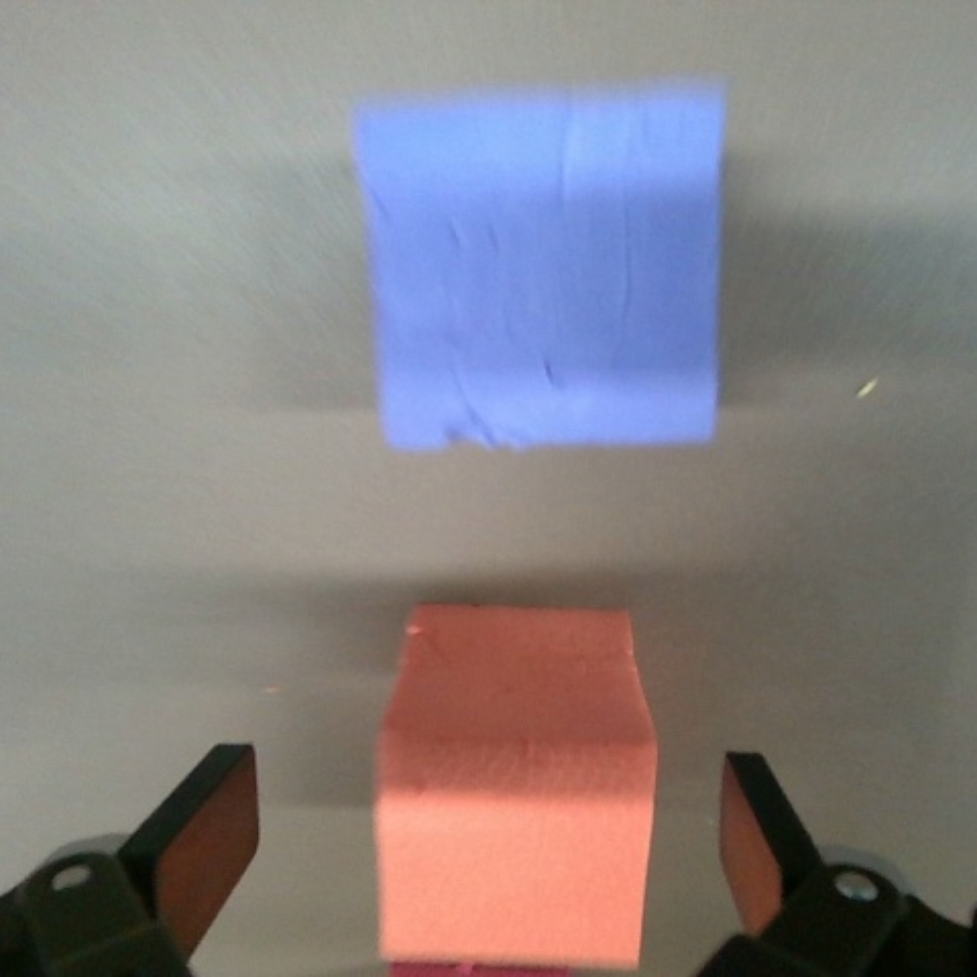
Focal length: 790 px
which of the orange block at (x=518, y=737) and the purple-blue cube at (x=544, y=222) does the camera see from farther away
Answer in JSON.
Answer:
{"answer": "orange block"}
